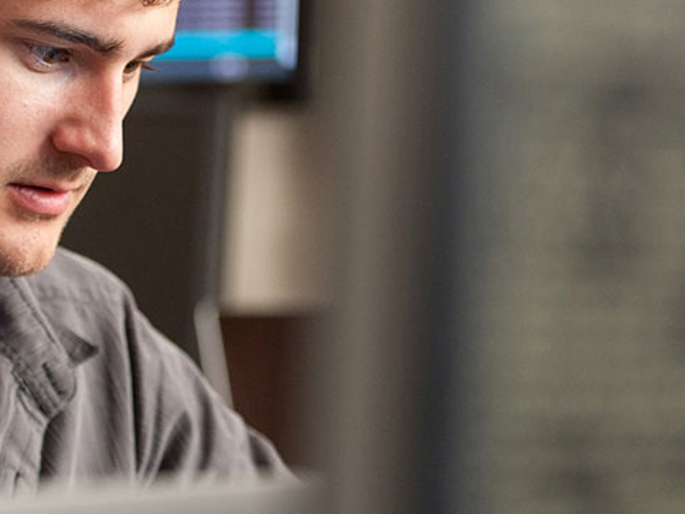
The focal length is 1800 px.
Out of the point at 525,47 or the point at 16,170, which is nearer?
the point at 525,47

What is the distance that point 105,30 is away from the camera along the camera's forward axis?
3.72ft

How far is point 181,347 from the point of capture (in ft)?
4.65

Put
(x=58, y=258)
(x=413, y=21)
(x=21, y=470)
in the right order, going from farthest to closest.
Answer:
(x=58, y=258)
(x=21, y=470)
(x=413, y=21)

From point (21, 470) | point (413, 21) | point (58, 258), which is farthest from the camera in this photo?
point (58, 258)

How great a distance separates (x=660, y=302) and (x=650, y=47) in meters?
0.04

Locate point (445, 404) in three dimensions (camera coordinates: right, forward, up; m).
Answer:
(0.02, 0.27, -0.02)

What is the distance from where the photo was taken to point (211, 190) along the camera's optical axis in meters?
1.44

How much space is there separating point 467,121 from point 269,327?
1443 millimetres

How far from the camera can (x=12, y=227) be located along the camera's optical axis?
1.12 meters

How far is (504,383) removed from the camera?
0.89ft

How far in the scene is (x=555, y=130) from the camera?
0.90 ft

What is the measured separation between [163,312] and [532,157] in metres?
1.18

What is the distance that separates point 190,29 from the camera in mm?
1697

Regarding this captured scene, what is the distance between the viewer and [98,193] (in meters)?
1.43

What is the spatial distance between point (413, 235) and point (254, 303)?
1.42m

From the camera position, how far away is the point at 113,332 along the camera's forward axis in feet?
4.13

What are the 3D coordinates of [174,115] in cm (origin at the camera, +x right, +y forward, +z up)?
(-14, 145, 11)

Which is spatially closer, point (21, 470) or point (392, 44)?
point (392, 44)

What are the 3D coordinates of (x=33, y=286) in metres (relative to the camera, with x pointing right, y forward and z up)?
(-0.21, 1.22, -0.02)

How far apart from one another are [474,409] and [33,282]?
3.24 feet

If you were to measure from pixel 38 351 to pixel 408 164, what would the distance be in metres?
0.92

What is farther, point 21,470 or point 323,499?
point 21,470
